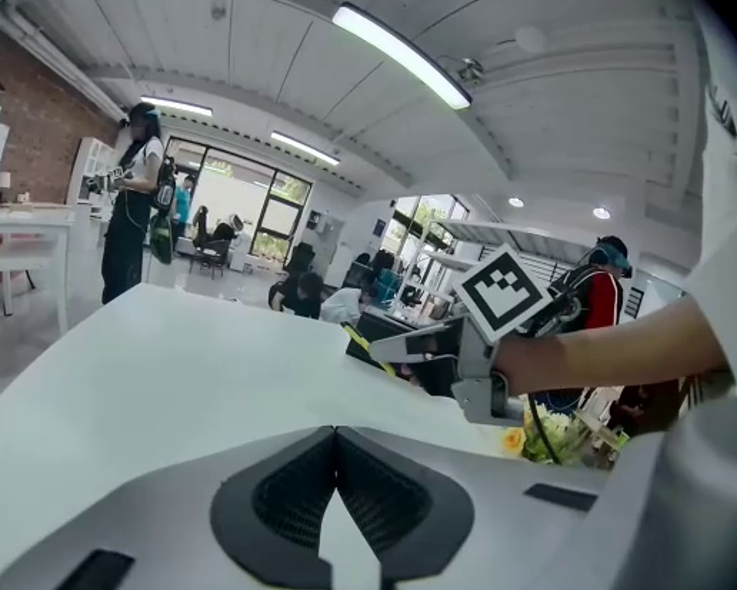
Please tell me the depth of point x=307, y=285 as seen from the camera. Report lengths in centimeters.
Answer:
204.4 centimeters
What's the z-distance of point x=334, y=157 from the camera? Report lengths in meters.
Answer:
3.367 meters
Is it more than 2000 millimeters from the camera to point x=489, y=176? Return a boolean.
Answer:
true
